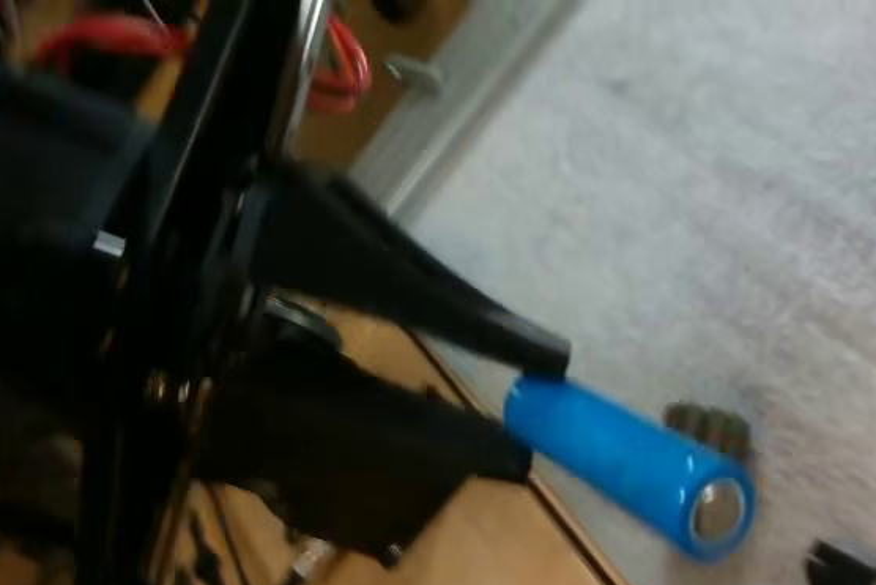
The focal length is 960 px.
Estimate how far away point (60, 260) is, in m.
0.191
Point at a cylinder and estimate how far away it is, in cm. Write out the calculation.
Location: (619, 456)
Edge pixels: (605, 496), (655, 423)
Apparent size = sqrt((655 - 605)^2 + (496 - 423)^2) = 88 px
Actual size: about 1.7 cm
Depth = focal length * actual size / apparent size = 960 * 1.7 / 88 = 18.5 cm
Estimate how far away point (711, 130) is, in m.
0.537
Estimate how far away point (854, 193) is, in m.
0.462
